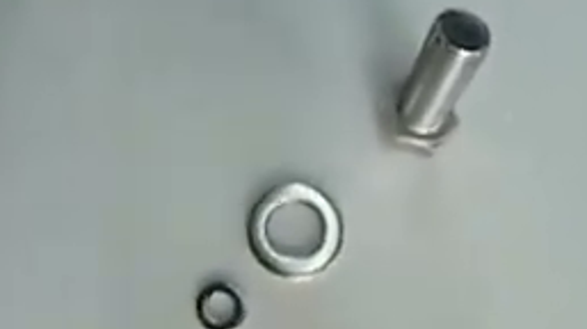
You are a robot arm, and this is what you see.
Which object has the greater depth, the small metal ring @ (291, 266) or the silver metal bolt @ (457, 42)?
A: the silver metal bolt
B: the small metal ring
B
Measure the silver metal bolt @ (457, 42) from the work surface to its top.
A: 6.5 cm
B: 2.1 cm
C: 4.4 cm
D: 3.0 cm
A
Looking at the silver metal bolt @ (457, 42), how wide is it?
1.9 cm
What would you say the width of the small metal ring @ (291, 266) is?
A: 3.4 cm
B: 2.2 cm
A
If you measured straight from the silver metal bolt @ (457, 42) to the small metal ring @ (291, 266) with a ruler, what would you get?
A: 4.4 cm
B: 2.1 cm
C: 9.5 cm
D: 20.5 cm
C
